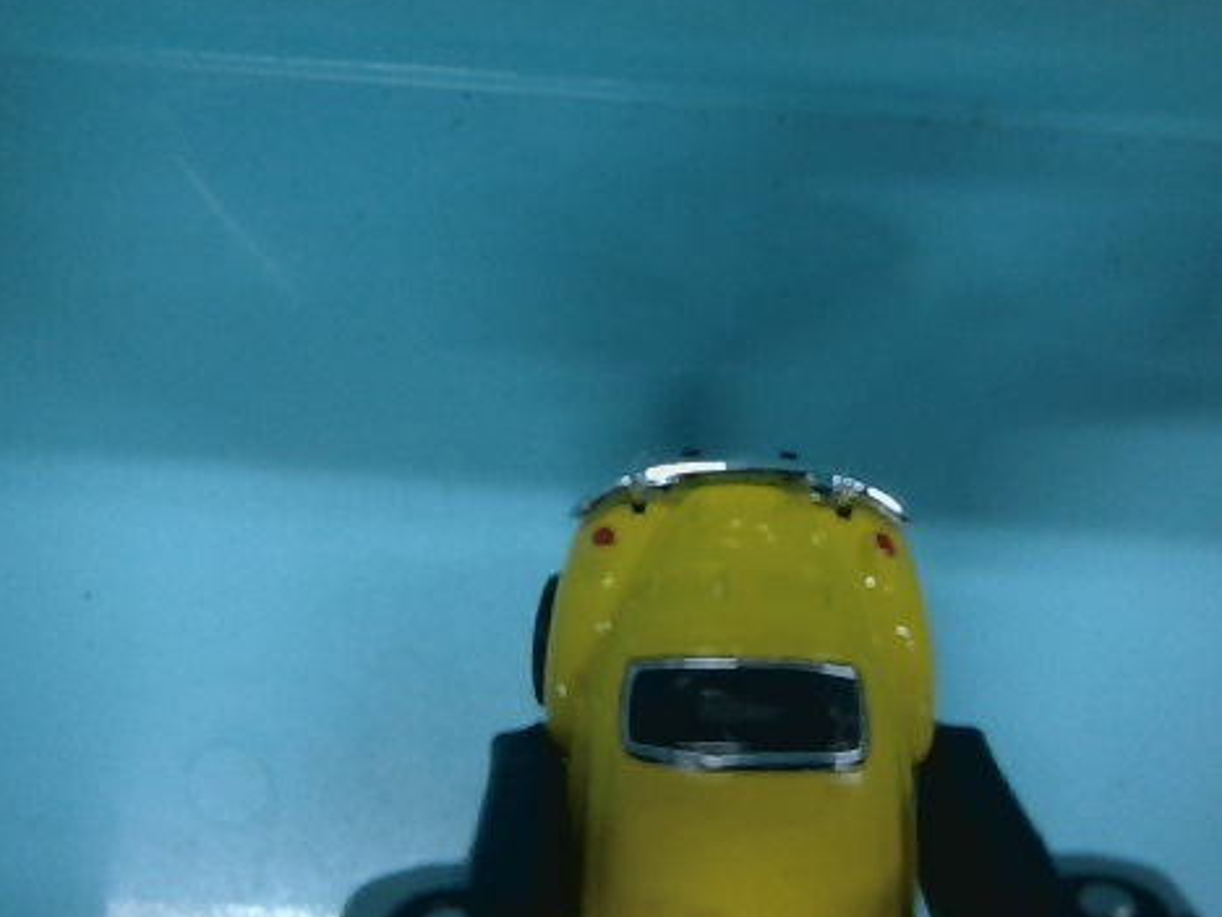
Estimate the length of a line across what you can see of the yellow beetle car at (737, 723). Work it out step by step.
Real size ≈ 4.6 cm
Edge pixels: (547, 723), (933, 723)
Apparent size = 933 − 547 = 386 px
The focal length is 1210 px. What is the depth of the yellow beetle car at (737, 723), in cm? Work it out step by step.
Depth = focal length × real size ÷ apparent size = 1210 × 4.6 ÷ 386 = 14.4 cm
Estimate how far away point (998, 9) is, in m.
0.143
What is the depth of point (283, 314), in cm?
18.4
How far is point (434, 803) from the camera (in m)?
0.194
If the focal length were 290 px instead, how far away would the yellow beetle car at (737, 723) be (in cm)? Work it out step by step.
Depth = focal length × real size ÷ apparent size = 290 × 4.6 ÷ 386 = 3.5 cm
